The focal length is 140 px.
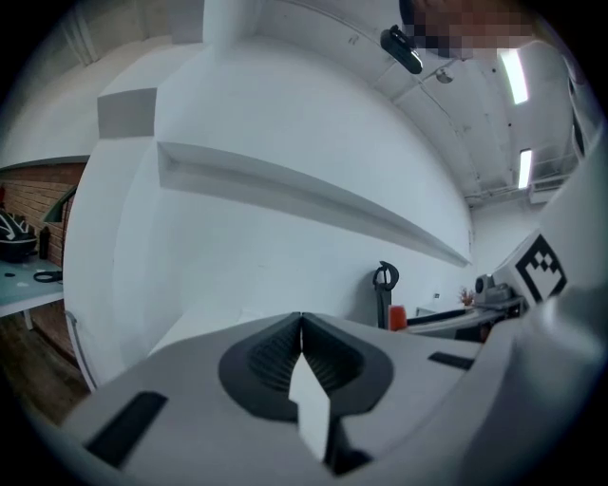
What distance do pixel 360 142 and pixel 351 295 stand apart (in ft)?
3.15

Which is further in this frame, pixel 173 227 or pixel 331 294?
pixel 331 294

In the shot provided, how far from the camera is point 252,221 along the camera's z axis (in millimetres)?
638

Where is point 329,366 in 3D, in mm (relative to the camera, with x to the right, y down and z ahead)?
(15, 77, 71)

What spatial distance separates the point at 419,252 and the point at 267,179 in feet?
4.90

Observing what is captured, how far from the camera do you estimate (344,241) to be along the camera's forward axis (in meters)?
0.83

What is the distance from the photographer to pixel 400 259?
3.470 ft

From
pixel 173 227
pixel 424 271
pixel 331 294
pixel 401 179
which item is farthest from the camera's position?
pixel 424 271

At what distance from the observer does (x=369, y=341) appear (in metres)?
0.06

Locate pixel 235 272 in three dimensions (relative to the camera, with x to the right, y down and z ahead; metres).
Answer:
(-0.308, 0.135, 0.597)

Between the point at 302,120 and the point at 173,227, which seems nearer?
the point at 173,227

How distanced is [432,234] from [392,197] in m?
0.72

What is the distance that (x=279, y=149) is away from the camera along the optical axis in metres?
0.55

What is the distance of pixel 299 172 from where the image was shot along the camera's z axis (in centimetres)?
58.2

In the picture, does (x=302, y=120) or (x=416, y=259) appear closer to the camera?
(x=302, y=120)

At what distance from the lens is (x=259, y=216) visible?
652 mm

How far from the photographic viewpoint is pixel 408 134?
3.714 ft

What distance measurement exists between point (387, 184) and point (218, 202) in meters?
0.97

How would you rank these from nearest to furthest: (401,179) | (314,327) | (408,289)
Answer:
(314,327) < (401,179) < (408,289)

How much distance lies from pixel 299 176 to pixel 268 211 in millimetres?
221

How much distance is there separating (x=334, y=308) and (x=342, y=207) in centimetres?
61.0

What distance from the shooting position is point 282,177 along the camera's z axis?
0.63 m

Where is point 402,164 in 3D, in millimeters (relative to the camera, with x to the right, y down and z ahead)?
(794, -634, 940)
